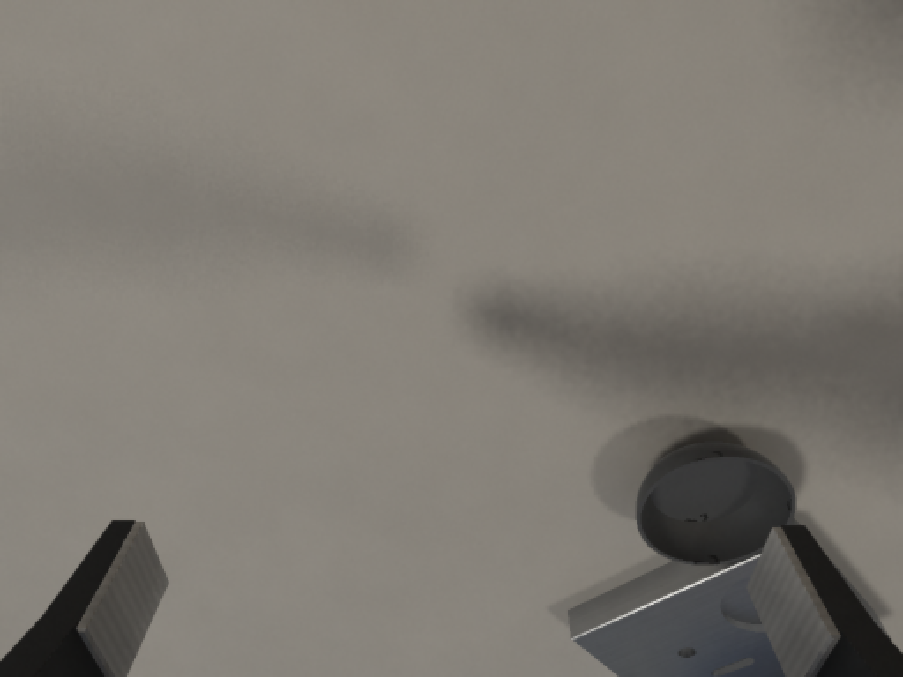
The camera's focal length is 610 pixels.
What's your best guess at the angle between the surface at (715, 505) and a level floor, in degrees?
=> 0 deg.
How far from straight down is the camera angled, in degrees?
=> 31 deg.
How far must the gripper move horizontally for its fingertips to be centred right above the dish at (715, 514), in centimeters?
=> 11.9 centimetres.
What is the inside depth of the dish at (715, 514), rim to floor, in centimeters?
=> 1.5 centimetres.
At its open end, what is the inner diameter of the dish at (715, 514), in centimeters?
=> 5.3 centimetres.
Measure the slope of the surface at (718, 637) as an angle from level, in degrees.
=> 0 deg.
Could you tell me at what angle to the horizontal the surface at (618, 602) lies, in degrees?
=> 90 deg.
